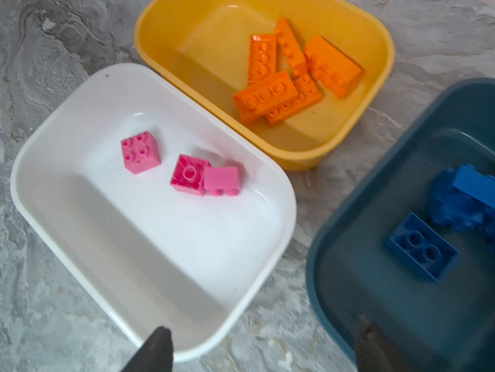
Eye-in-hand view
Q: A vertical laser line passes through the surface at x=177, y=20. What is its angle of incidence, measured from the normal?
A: ~80°
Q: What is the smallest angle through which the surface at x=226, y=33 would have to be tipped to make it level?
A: ~2°
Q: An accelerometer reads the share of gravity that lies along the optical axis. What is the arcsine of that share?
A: ~71°
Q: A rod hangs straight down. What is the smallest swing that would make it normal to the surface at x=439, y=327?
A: ~2°
